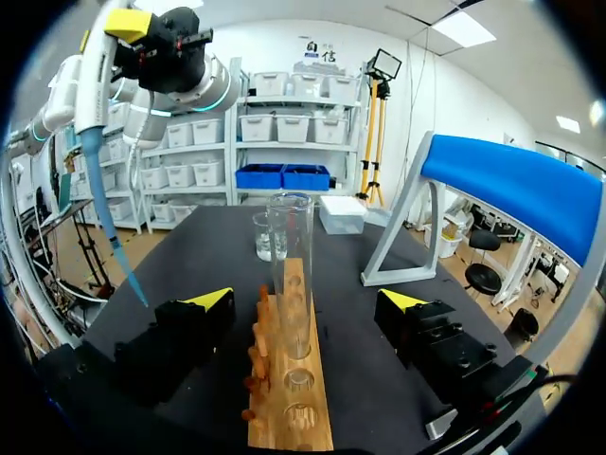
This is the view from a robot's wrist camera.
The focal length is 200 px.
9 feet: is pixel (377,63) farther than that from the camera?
no
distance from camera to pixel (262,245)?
1.3 feet
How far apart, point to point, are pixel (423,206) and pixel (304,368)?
8.9 feet
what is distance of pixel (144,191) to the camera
5.5 feet
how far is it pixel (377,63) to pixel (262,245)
5.3 feet
